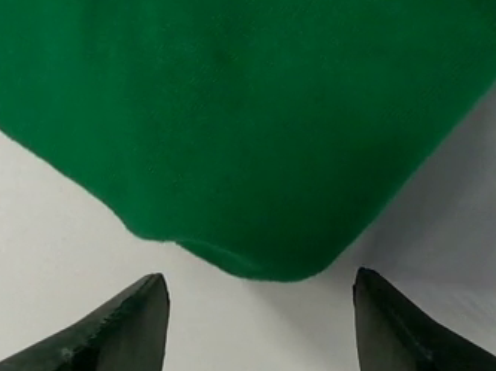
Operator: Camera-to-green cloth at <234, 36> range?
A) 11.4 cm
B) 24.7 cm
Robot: A)
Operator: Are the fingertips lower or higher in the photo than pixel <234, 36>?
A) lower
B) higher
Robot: A)
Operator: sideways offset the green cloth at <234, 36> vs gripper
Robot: 0.4 cm left
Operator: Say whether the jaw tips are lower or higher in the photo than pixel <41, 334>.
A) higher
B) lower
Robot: A)
